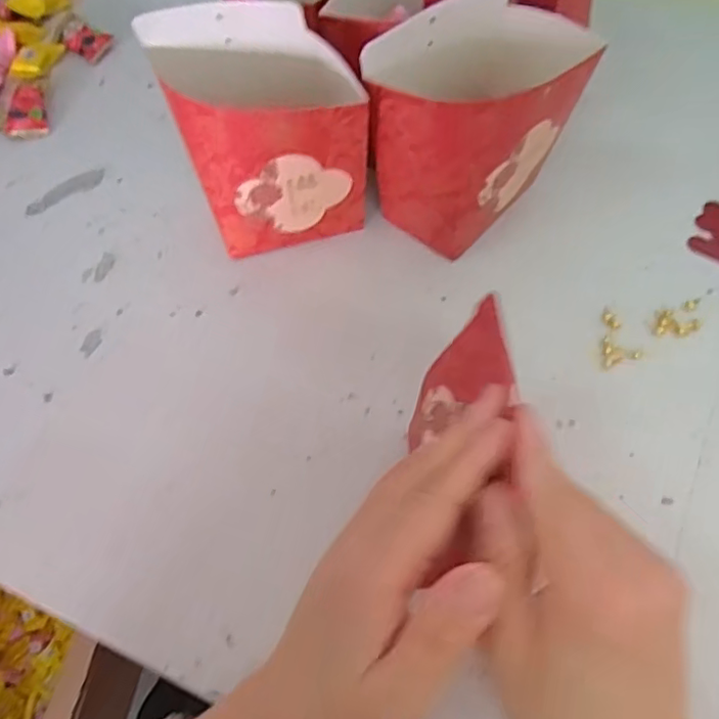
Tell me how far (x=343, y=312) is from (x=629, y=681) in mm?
289

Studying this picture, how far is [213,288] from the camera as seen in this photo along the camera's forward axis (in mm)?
444

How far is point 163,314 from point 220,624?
0.211 meters

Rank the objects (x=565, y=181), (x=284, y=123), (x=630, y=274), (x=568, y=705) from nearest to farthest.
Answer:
(x=568, y=705)
(x=284, y=123)
(x=630, y=274)
(x=565, y=181)

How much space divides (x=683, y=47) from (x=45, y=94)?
54.2 cm

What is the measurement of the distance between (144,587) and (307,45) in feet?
1.079

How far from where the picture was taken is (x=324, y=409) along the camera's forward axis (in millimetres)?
396

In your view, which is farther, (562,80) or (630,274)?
(630,274)

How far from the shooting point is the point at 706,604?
1.094 ft

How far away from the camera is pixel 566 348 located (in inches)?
15.90

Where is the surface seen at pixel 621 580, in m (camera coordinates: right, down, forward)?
(0.087, 0.073, 0.203)

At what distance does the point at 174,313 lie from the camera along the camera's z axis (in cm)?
43.6

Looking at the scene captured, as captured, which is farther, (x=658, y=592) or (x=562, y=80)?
(x=562, y=80)

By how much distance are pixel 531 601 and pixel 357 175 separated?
285mm

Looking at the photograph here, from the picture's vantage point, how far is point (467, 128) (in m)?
0.349

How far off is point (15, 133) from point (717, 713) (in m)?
0.632

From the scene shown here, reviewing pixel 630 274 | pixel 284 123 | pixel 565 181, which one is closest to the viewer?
pixel 284 123

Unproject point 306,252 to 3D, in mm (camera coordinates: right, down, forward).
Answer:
(-39, -79, 456)

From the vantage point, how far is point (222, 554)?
1.176 ft

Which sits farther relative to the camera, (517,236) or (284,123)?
(517,236)

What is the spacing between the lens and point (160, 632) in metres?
0.339

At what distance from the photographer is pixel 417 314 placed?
0.425 meters

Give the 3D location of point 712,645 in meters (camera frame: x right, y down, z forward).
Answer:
(0.186, 0.151, 0.323)
